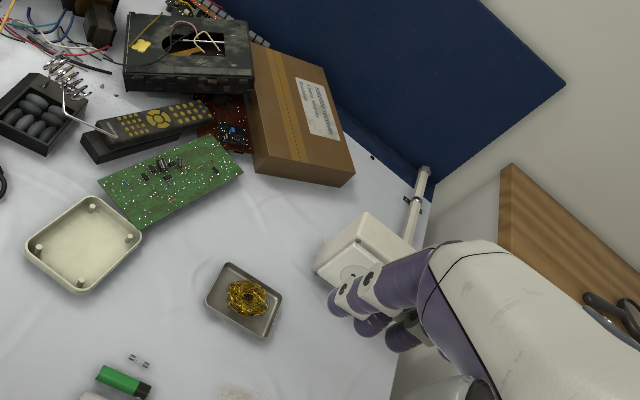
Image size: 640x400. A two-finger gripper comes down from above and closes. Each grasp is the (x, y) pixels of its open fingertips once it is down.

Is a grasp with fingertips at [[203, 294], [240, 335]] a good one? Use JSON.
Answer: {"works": false, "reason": "slips"}

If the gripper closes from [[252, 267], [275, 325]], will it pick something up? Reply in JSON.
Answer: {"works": false, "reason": "slips"}

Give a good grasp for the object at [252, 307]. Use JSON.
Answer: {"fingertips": [[224, 279], [262, 325]]}

